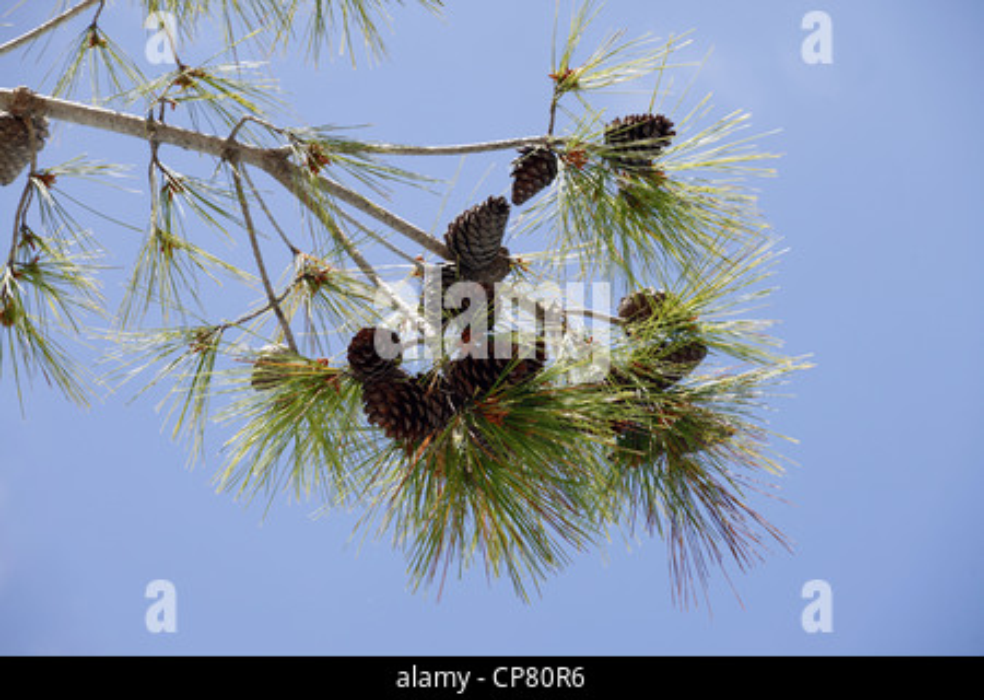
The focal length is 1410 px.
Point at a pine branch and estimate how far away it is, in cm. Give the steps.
Pixel: (259, 257)
Edges: (230, 162), (294, 351)
Apparent span = √((294 - 230)² + (351 - 162)²) = 200 px
Actual span ≈ 15.9 cm
Depth = focal length · actual span / apparent span = 1410 · 15.9 / 200 = 112.1 cm
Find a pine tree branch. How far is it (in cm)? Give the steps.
Pixel: (458, 147)
Edges: (353, 149), (560, 141)
Apparent span = √((560 - 353)² + (149 - 141)²) = 207 px
Actual span ≈ 16.9 cm
Depth = focal length · actual span / apparent span = 1410 · 16.9 / 207 = 115.1 cm
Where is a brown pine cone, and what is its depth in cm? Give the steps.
Pixel: (479, 239)
Edges: (471, 278), (488, 197)
Apparent span = √((488 - 471)² + (278 - 197)²) = 83 px
Actual span ≈ 6.7 cm
Depth = focal length · actual span / apparent span = 1410 · 6.7 / 83 = 113.8 cm
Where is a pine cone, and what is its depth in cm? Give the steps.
Pixel: (493, 370)
Edges: (447, 383), (545, 355)
Apparent span = √((545 - 447)² + (383 - 355)²) = 102 px
Actual span ≈ 7.8 cm
Depth = focal length · actual span / apparent span = 1410 · 7.8 / 102 = 107.8 cm
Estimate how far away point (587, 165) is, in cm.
119.8
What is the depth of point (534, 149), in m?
1.19
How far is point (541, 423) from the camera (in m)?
1.08
